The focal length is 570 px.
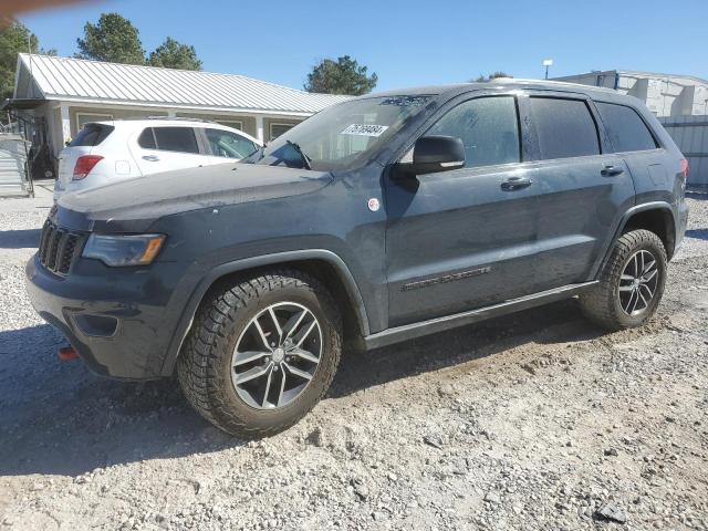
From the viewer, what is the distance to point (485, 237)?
3.50 m

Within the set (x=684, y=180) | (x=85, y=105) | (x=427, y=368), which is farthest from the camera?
(x=85, y=105)

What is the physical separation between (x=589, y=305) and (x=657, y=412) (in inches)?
49.8

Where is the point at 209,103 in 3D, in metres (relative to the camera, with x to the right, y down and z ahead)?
(-5.49, -6.16, 21.59)

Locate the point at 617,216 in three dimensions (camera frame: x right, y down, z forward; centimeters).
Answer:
(195, -36, 419)

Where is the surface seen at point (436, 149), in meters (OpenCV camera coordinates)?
(0.44, -0.62, 3.06)

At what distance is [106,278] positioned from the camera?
2.57 metres

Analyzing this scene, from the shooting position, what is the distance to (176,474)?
2699 mm

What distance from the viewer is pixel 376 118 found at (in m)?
3.59

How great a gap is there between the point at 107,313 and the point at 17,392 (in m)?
1.46

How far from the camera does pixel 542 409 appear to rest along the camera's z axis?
331 centimetres

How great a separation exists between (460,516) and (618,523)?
2.10 ft

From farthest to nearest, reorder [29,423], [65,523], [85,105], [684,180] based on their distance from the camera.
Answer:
[85,105] → [684,180] → [29,423] → [65,523]

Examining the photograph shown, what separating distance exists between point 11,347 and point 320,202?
279 centimetres

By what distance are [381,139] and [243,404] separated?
1656 millimetres

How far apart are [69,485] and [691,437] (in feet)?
10.3

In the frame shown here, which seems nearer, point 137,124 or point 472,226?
point 472,226

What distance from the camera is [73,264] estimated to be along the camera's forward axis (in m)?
2.69

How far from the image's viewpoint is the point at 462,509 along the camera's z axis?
2.43 meters

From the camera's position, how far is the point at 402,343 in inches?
168

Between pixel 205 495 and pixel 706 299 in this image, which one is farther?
pixel 706 299

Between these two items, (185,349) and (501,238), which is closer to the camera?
(185,349)

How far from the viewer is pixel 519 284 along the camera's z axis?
12.3 feet
